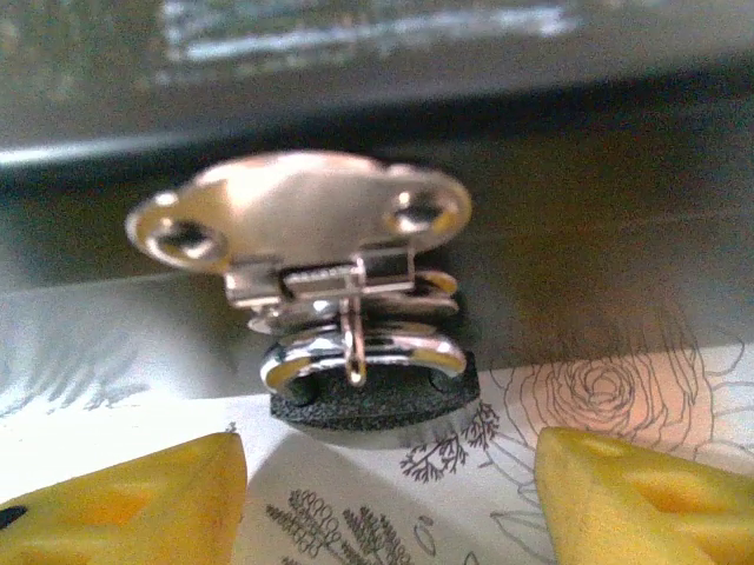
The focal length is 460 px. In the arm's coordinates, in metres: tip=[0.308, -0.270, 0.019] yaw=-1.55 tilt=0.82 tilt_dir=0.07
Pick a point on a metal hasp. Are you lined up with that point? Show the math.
Metal hasp: pixel (301, 225)
Spot straight below the gripper: (389, 451)
Offset right in the picture ≈ -0.006 m
Offset up in the picture ≈ 0.021 m
Picture right, in the arm's axes = (cos(yaw), sin(yaw)) = (cos(-1.55), sin(-1.55)) = (0.021, -1.000)
Picture up, in the arm's axes = (-sin(yaw), cos(yaw)) = (1.000, 0.021)
Move = offset right × picture right + offset up × picture up = -0.006 × (0.021, -1.000) + 0.021 × (1.000, 0.021) = (0.021, 0.006) m
Goal = tip + move = (0.308, -0.270) + (0.021, 0.006) = (0.329, -0.264) m
Distance to move = √(0.021² + 0.006²) = 0.022 m
Lined up (within 0.02 m)? 0.022 ≥ 0.02, so no
